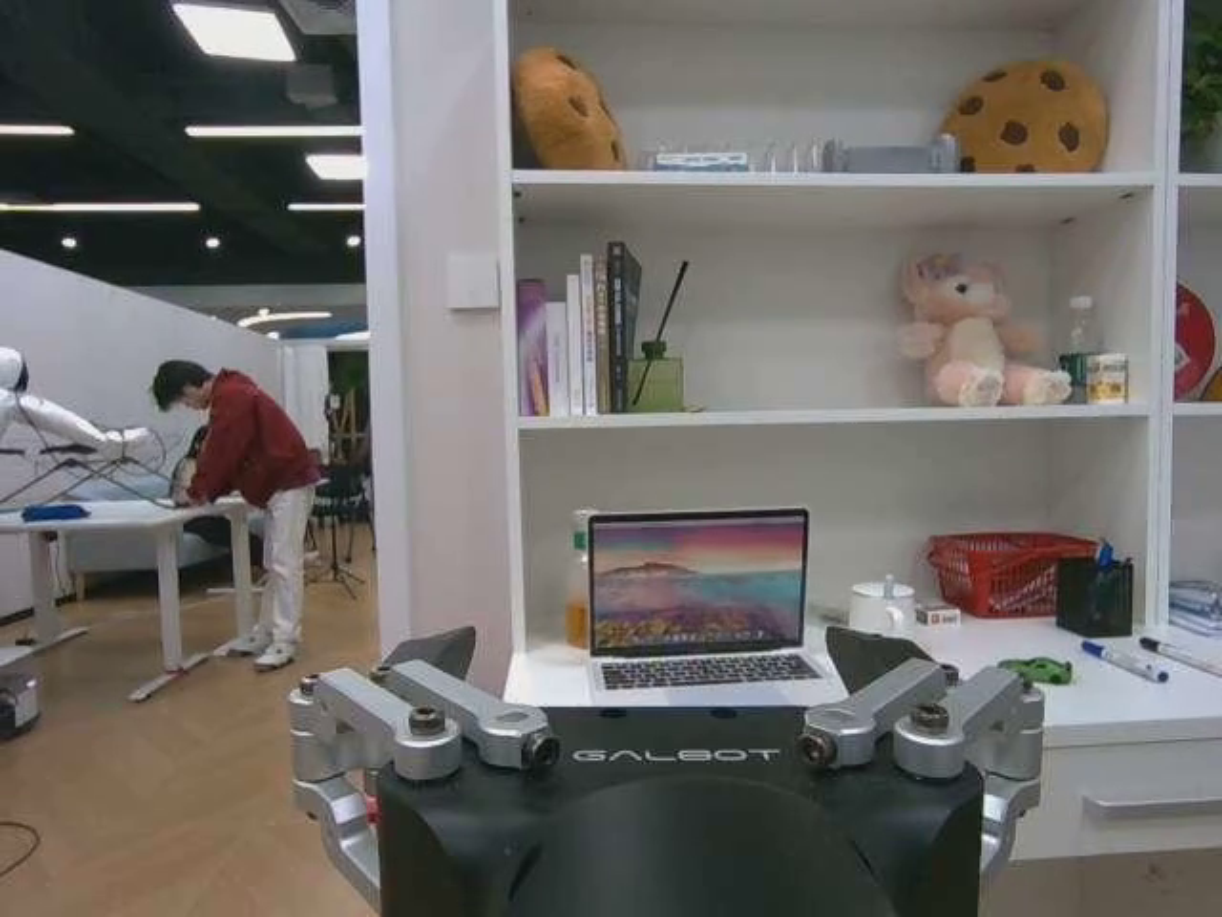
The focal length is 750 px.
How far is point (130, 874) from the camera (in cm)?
186.3
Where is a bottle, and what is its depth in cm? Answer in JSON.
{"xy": [1083, 339], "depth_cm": 122.7}
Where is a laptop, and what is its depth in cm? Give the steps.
Position in the image: (697, 593)
Edge pixels: (591, 609), (805, 606)
Span in pixels = √((805 - 591)² + (609 - 606)²) = 214 px
Real span ≈ 29.5 cm
Depth = focal length × real span / span in pixels = 750 × 29.5 / 214 = 103.4 cm
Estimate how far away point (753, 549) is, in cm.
101.6
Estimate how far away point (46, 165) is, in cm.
593.3
